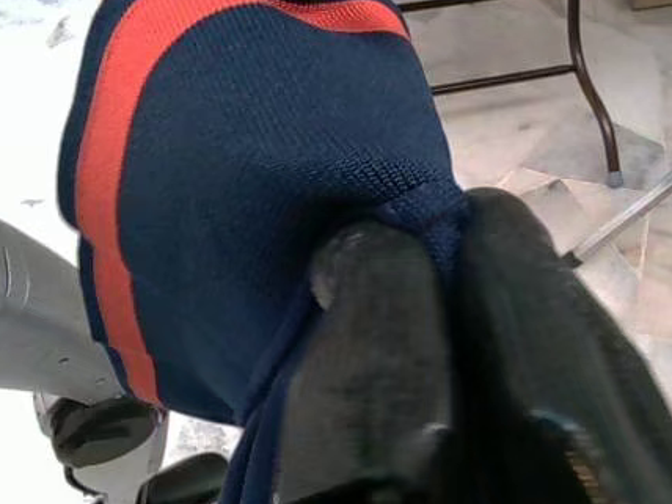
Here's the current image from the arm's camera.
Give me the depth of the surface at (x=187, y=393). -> Maybe 15.0 cm.
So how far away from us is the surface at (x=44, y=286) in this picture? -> The camera is 37.8 cm from the surface at (x=44, y=286).
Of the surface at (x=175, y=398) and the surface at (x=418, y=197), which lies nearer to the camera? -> The surface at (x=418, y=197) is nearer the lens.
